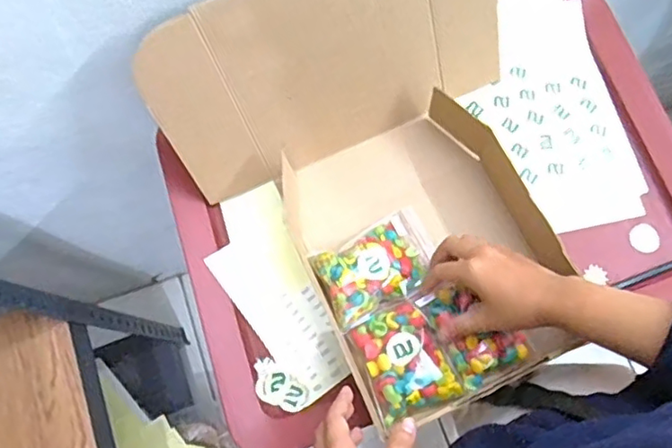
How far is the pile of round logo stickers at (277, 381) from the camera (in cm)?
55.8
